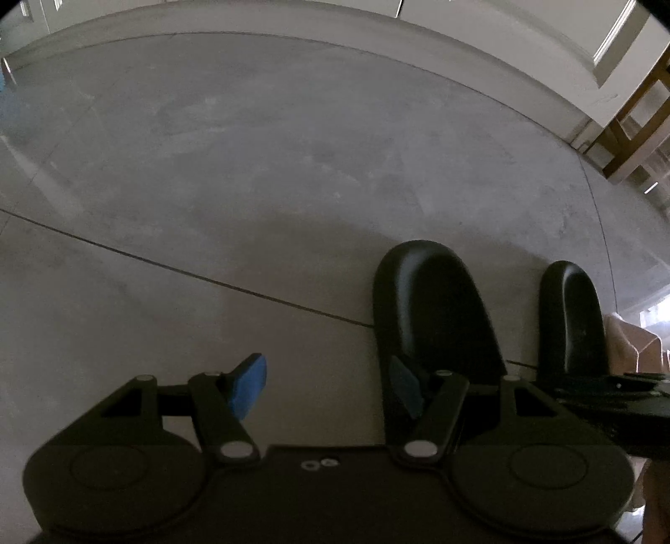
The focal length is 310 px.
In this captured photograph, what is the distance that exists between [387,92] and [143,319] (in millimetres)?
386

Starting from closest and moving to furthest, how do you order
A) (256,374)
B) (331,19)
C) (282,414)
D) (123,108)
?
(256,374)
(282,414)
(123,108)
(331,19)

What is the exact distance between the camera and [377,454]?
60 millimetres

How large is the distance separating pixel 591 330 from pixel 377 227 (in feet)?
0.81

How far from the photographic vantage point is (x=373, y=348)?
0.23 meters

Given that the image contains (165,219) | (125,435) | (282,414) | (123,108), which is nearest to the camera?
(125,435)

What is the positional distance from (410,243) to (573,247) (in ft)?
0.85

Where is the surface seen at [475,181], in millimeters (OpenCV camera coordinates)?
(160, -117, 315)

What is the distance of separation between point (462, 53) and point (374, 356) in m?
0.46

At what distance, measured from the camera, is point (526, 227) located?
306 mm

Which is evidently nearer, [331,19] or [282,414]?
[282,414]

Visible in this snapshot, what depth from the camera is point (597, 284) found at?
30.1cm

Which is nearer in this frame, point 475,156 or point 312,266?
point 312,266

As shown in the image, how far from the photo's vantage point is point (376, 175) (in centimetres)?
29.3

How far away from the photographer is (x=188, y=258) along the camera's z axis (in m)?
0.23

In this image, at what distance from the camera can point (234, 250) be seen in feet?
0.80

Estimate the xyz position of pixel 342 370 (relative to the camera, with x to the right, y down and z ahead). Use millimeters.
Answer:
(6, 62, 223)

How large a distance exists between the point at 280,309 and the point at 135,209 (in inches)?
6.66

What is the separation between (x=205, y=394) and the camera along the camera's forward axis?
0.08 meters

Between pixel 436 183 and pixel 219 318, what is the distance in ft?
0.81

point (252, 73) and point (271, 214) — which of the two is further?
point (252, 73)

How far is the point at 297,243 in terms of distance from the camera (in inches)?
10.01

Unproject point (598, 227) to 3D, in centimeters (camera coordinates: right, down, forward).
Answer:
(40.3, -8.7, 34.3)
